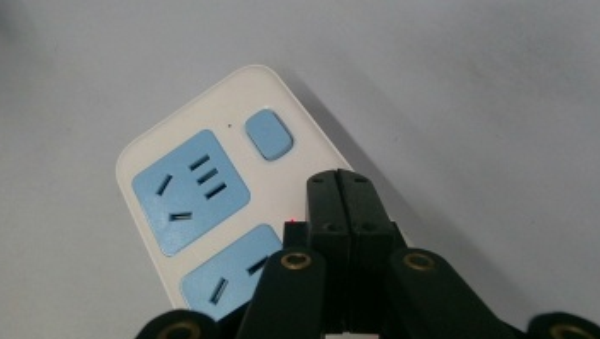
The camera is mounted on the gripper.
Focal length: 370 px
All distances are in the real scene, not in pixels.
The straight-line distance between the spot at pixel (x=126, y=258) and the spot at pixel (x=266, y=128) is 3 inches.
The straight-line distance between the spot at pixel (x=28, y=241) and the spot at pixel (x=17, y=97) is 3 inches.
The straight-line distance between the spot at pixel (x=418, y=205) and the spot at pixel (x=336, y=72) is 3 inches.
Seen from the camera, the spot at pixel (x=17, y=97) lies at a depth of 8 inches.
